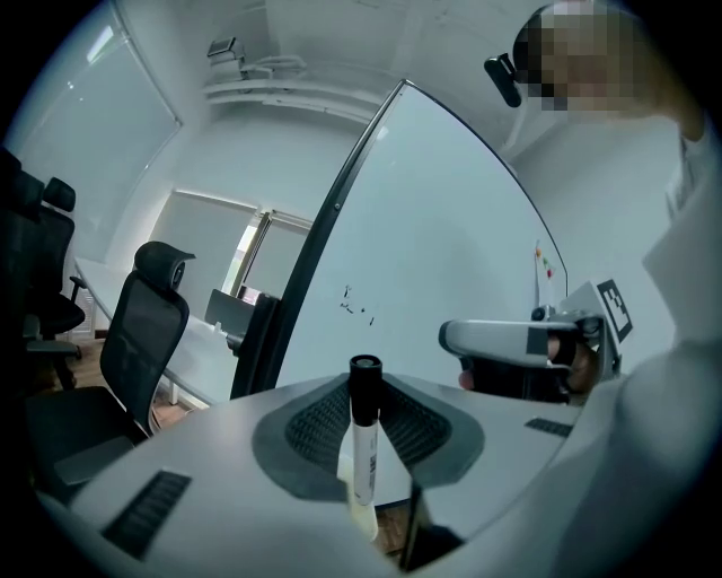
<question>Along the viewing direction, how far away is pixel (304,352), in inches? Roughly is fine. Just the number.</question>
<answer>6</answer>
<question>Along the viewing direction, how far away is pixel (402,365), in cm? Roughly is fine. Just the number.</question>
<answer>19</answer>
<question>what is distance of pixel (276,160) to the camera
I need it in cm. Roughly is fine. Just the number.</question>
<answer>118</answer>
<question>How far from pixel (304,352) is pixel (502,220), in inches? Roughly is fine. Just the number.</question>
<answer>18</answer>
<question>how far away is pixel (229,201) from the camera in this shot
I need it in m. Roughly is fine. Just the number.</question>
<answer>1.16</answer>
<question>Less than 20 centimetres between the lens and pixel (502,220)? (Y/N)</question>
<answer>N</answer>
